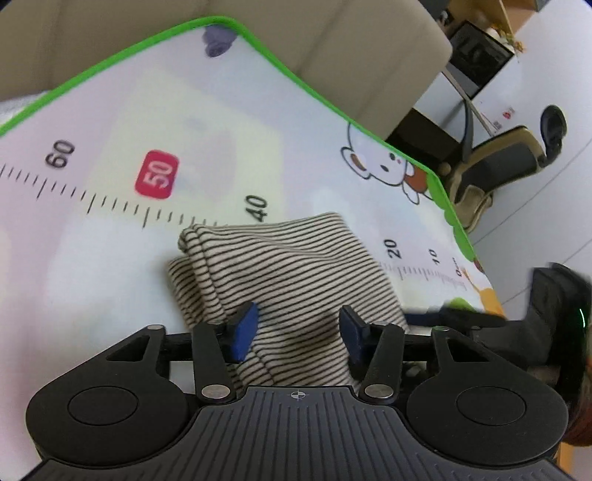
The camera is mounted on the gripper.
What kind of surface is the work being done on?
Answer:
A pale printed mat with a green edge
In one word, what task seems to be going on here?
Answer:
Folding
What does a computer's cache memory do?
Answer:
It keeps frequently used data close at hand so the processor can reach it faster.
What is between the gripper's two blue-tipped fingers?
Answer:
A striped cloth
Compute the depth of the spot at pixel (61, 230) in camera coordinates. In cm, please. Roughly is fine.
Answer:
15 centimeters
Measure the straight-line distance from the spot at pixel (469, 274) to the red rounded tag at (156, 174). In cm, please. Roughly is fine.
Answer:
57 centimeters
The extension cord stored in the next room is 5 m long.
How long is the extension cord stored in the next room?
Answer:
The extension cord is 5 m long.
Which one is less deep in the scene, the spot at pixel (79, 169) or the red rounded tag at (156, 174)?
Answer:
the spot at pixel (79, 169)
